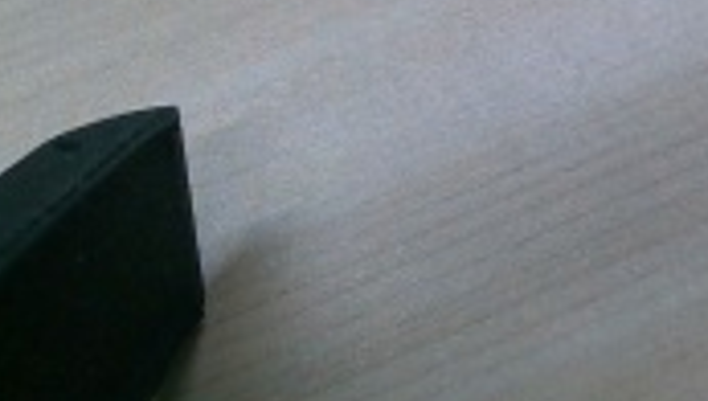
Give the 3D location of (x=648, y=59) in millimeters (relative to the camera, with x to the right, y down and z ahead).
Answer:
(37, -18, 108)

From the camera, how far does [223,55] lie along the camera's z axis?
121 millimetres

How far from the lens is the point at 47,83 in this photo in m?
0.125

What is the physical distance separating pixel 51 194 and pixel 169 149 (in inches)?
0.57

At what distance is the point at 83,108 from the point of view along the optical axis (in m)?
0.123

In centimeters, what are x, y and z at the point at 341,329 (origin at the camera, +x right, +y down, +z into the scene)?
(-0.1, 1.5, 10.6)

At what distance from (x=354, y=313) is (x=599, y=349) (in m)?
0.028

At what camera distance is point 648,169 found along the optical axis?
10.4cm

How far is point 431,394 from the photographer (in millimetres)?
102

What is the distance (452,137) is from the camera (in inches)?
4.36

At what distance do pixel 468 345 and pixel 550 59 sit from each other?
0.123ft

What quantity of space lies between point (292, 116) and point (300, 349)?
0.029 meters

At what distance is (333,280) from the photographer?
0.356 feet

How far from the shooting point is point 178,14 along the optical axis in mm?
124

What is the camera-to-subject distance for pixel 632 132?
0.348ft

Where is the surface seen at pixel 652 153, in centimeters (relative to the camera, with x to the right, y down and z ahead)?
(3.6, -0.5, 10.5)

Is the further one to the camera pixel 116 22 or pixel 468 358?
pixel 116 22
